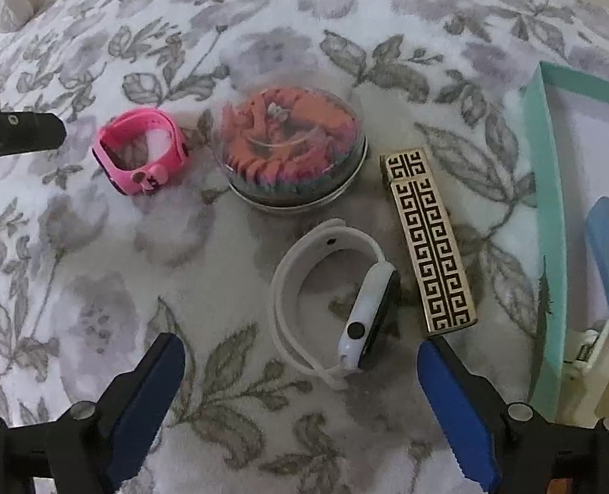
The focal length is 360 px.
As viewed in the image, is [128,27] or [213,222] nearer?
[213,222]

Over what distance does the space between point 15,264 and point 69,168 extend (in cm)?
7.7

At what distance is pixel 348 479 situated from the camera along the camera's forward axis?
0.121 m

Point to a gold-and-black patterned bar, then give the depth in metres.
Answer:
(432, 245), 0.134 metres

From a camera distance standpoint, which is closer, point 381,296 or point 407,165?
point 381,296

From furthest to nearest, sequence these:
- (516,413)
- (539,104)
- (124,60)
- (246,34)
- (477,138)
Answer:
(124,60) → (246,34) → (477,138) → (539,104) → (516,413)

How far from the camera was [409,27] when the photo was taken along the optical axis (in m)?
0.196

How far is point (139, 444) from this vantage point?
74 mm

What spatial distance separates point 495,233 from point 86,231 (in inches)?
8.42

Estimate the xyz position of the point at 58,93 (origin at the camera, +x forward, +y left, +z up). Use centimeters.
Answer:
(24.4, 21.8, 13.6)

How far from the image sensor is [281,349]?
142 millimetres

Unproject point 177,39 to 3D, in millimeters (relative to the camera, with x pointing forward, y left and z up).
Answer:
(232, 97, 160)

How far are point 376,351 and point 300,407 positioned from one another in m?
0.038

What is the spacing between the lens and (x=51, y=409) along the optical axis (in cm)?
14.7

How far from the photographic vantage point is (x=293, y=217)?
0.163m

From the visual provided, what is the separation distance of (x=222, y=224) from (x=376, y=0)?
196mm

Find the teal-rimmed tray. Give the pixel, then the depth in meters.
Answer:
(547, 237), 0.127 meters

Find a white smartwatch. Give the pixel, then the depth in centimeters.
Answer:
[338, 296], 14.8 centimeters

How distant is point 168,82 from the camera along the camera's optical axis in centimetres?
21.2

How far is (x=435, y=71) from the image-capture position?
0.179 m
